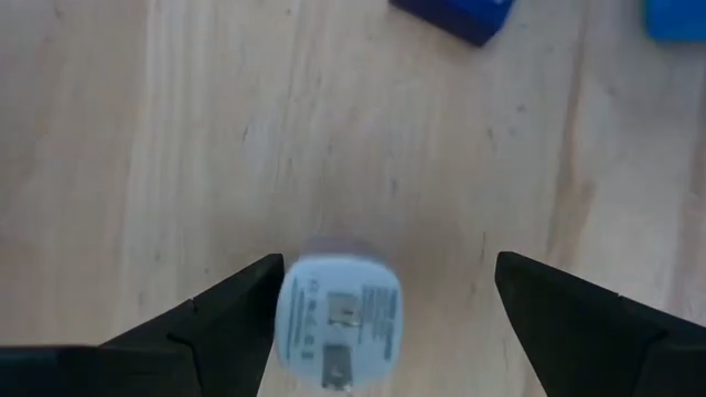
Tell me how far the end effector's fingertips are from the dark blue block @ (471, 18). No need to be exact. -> It measures 8 cm.
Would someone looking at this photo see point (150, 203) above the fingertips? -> Yes.
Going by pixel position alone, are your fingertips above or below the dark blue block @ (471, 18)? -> The fingertips appear below the dark blue block @ (471, 18) in the image.
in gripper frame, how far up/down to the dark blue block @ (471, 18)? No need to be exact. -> It's 7 cm up.
